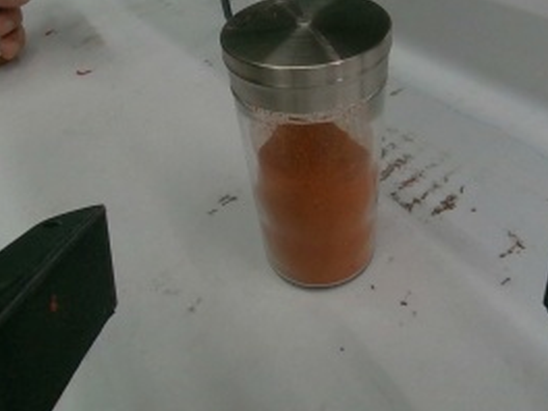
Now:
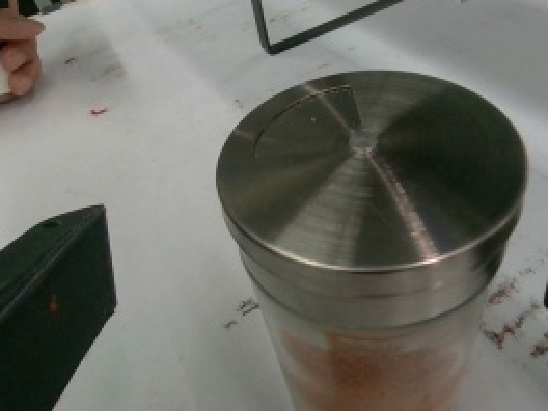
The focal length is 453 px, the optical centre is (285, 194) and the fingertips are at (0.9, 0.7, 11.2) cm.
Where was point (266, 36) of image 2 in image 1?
[229, 9]
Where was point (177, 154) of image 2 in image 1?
[159, 101]
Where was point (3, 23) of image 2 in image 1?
out of view
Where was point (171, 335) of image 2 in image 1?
[166, 221]
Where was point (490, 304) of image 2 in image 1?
[404, 186]
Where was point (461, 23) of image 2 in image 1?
[392, 1]
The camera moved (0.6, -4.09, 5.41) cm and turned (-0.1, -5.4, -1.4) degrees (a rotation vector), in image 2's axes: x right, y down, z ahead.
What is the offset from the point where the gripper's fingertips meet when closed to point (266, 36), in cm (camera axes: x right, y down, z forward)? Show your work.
Same point in image 1: (229, 9)
Lens distortion: small
Without the rotation = (229, 9) rotated by (0.1, 5.4, 1.4) degrees = (276, 9)
Shift in y = 9 − 36 = -27 px
Pixels from centre = 9 − 194 = -185 px
Depth = (focal length × move down − pixels from centre × move ahead) ÷ shift = (453 × (-4.09) − (-185) × 5.41) ÷ (-27) = (-1852.77 − (-1000.85)) ÷ (-27) = -851.92 ÷ (-27) = 31.6 cm
Right of the camera = (x − centre x) × depth ÷ focal length = (266 − 285) × 31.6 ÷ 453 = -1.3 cm
Down from the camera = (y − centre y) × depth ÷ focal length = (36 − 194) × 31.6 ÷ 453 = -11.0 cm
From the fingertips = (right, down, depth) − fingertips = (-1.3, -11.0, 31.6) − (0.9, 0.7, 11.2) = (-2.2, -11.7, 20.4) cm
Between the fingers? no
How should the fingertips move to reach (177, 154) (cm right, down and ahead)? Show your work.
Same point in image 1: (159, 101)
Lens distortion: small
Without the rotation = (159, 101) rotated by (0.1, 5.4, 1.4) degrees = (206, 100)
Shift in y = 100 − 154 = -54 px
Pixels from centre = 100 − 194 = -94 px
Depth = (focal length × move down − pixels from centre × move ahead) ÷ shift = (453 × (-4.09) − (-94) × 5.41) ÷ (-54) = (-1852.77 − (-508.54)) ÷ (-54) = -1344.23 ÷ (-54) = 24.9 cm
Right of the camera = (x − centre x) × depth ÷ focal length = (177 − 285) × 24.9 ÷ 453 = -5.9 cm
Down from the camera = (y − centre y) × depth ÷ focal length = (154 − 194) × 24.9 ÷ 453 = -2.2 cm
From the fingertips = (right, down, depth) − fingertips = (-5.9, -2.2, 24.9) − (0.9, 0.7, 11.2) = (-6.8, -2.9, 13.7) cm
Between the fingers? no
